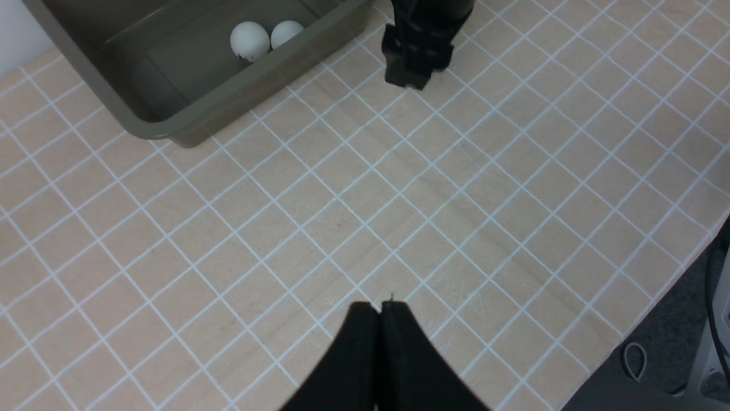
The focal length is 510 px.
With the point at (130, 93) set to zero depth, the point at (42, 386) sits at -83 millimeters.
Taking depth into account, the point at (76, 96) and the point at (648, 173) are 592 millimeters apart.
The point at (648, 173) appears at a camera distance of 526 millimeters.
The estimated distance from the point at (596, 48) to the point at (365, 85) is 265 millimeters.
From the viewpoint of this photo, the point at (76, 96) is 535 millimeters away.
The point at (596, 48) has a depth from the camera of 580 millimeters.
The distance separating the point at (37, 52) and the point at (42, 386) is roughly 348 millimeters.
